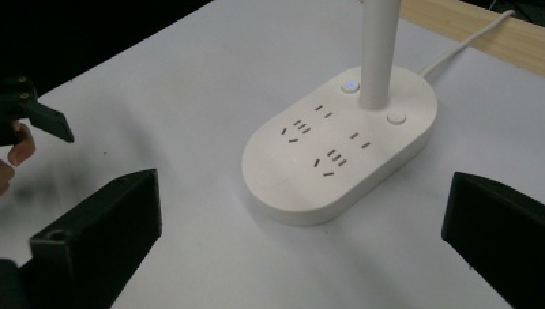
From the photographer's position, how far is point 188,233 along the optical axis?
0.26 m

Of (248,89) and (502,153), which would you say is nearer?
(502,153)

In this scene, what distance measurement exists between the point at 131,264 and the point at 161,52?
41.7 cm

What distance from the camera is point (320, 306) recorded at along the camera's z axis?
7.90 inches

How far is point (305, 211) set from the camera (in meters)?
0.21

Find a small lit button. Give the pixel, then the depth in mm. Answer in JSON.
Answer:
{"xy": [350, 86], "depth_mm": 267}

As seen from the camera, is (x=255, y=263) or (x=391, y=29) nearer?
(x=391, y=29)

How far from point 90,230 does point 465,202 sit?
94mm

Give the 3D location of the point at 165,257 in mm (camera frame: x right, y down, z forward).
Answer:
(-90, 87, 246)

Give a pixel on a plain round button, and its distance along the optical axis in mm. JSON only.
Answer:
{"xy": [394, 119], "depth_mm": 238}

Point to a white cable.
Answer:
(459, 48)

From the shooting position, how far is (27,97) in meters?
0.24

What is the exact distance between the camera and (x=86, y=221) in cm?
6.3

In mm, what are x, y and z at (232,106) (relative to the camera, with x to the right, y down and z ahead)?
(-45, -53, 332)

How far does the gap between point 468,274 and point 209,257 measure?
0.607 ft

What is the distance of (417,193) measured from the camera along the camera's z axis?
231mm

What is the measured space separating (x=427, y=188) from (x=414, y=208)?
0.02 m

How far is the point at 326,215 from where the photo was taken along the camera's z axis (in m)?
0.22

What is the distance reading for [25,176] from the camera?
341mm

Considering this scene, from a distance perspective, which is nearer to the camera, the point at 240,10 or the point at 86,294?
the point at 86,294
